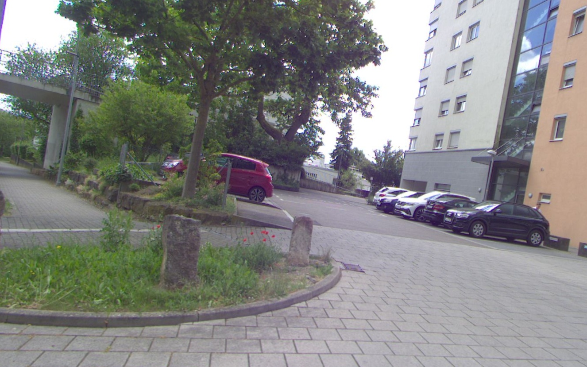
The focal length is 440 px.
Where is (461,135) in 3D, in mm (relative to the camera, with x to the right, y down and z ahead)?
(12655, -3502, 31900)

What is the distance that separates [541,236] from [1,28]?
17.7 metres

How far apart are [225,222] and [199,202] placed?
1.29 meters

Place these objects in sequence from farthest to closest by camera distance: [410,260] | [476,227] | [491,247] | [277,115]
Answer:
[277,115]
[476,227]
[491,247]
[410,260]

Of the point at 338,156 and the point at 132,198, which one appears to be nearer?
the point at 132,198

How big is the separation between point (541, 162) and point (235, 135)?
22310 mm

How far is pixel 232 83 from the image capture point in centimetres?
1302

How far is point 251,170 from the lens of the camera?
1527 cm

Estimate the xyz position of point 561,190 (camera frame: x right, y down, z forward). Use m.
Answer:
(13.56, 0.30, 20.83)

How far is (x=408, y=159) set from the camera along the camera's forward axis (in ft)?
136

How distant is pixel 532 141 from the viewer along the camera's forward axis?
24381 mm

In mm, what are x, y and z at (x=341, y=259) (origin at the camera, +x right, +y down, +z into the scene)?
(854, 1299, 7690)

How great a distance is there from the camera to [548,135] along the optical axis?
2243 centimetres

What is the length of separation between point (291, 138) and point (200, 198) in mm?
23114

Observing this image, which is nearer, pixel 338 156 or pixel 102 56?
pixel 102 56

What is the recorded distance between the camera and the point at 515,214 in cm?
1650

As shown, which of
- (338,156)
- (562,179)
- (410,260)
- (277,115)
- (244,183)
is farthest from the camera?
(338,156)

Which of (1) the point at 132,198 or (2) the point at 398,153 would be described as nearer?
(1) the point at 132,198

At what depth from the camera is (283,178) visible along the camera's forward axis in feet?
107

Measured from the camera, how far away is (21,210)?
10850 mm

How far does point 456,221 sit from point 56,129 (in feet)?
90.7

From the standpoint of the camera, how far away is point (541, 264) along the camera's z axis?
34.6 feet

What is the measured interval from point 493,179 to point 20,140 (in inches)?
2145
